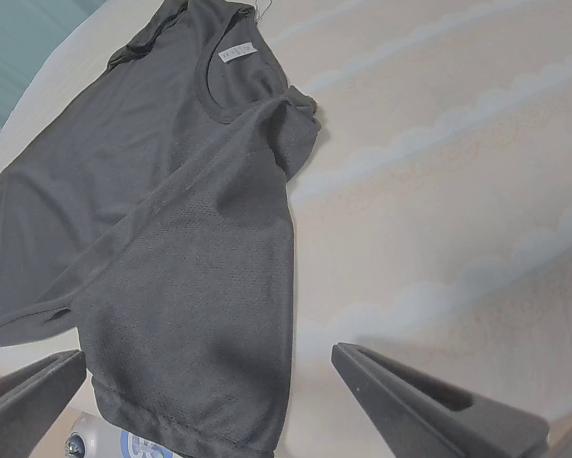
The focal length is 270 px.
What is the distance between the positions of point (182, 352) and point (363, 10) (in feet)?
0.94

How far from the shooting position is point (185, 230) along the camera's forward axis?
0.16 m

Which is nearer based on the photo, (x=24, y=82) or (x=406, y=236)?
(x=406, y=236)

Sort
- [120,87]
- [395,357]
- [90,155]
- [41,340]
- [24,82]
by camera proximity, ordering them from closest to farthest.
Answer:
1. [395,357]
2. [41,340]
3. [90,155]
4. [120,87]
5. [24,82]

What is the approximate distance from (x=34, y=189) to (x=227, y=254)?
1.182 ft

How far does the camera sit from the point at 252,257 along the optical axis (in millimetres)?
140

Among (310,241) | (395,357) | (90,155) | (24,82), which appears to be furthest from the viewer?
(24,82)

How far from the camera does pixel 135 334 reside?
0.451 ft

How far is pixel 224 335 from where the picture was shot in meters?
0.13

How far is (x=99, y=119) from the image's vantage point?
0.28m

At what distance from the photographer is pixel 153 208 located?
17.2cm

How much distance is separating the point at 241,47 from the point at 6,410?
0.28 metres

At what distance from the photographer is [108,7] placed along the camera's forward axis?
25.93 inches

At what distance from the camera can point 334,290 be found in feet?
0.43

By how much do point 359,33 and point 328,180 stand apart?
0.434 ft

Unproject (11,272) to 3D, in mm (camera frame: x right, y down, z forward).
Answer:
(-348, 64, 233)

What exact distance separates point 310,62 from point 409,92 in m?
0.08

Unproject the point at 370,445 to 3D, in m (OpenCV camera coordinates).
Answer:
(0.043, 0.092, 0.104)

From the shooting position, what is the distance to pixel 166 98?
0.765 feet

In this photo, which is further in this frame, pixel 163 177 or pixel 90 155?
pixel 90 155

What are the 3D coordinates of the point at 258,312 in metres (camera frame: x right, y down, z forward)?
(-0.012, 0.041, 0.131)

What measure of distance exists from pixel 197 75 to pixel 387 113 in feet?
0.56

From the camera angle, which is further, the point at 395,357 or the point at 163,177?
the point at 163,177
